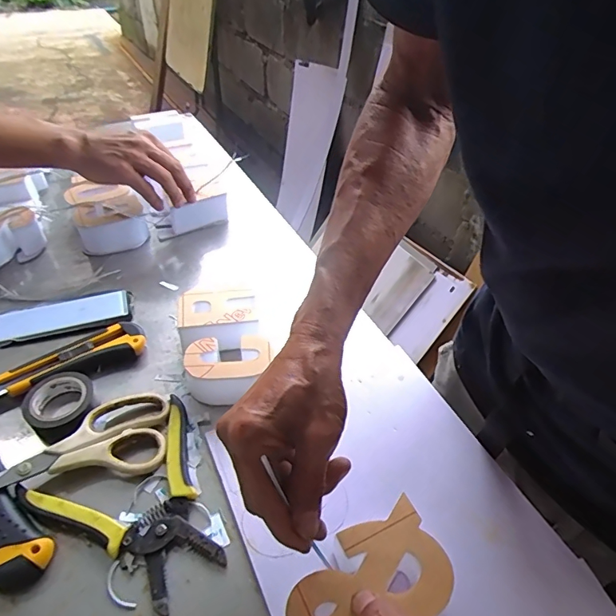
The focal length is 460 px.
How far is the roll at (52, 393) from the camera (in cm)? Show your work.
Opposite edges: (22, 413), (93, 387)
Real size ≈ 7.0 cm
Size in the image = √((93 - 22)² + (413 - 387)²) = 76 px
Depth = focal length × real size / size in the image = 460 × 7.0 / 76 = 42.4 cm
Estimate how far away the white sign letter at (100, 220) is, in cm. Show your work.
Opposite edges: (71, 219), (145, 219)
Real size ≈ 10.1 cm
Size in the image = 145 - 71 = 74 px
Depth = focal length × real size / size in the image = 460 × 10.1 / 74 = 62.8 cm
